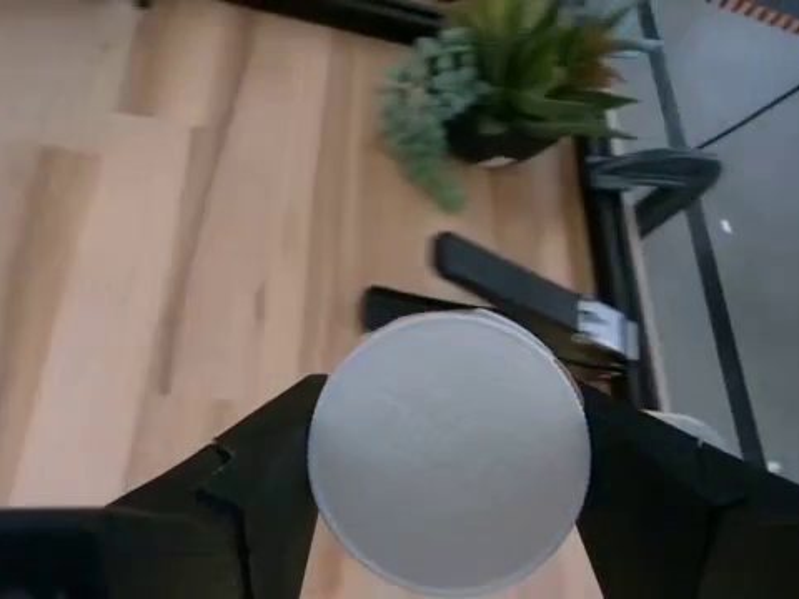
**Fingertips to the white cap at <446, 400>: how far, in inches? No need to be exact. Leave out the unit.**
1

